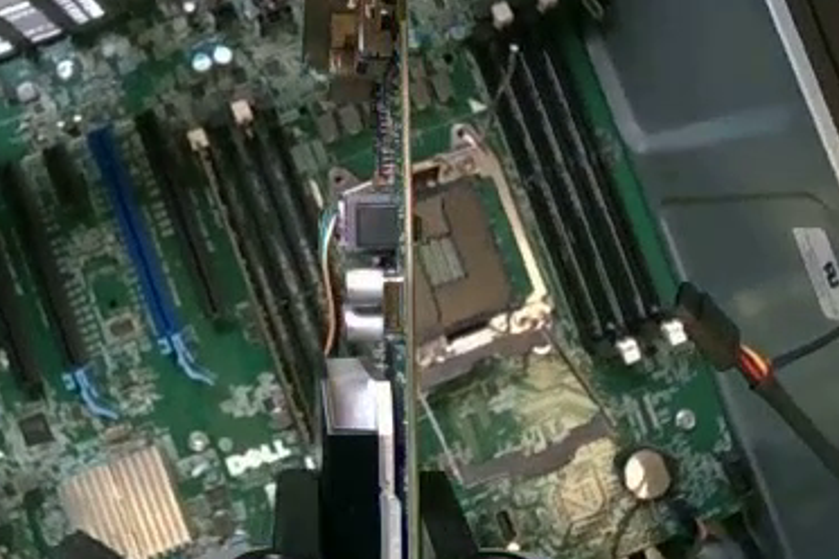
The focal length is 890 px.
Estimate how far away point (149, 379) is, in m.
0.37
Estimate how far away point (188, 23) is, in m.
0.38
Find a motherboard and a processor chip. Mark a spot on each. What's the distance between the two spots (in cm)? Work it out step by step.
Motherboard: at (91, 262), depth ≈ 37.2 cm
Processor chip: at (463, 285), depth ≈ 37.3 cm
Gap in the image plane ≈ 15.6 cm
Depth gap = 37.3 − 37.2 = 0.1 cm
Total distance = √(gap in the image plane² + depth gap²) = √(15.6² + 0.1²) = 15.6 cm
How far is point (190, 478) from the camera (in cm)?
36.7
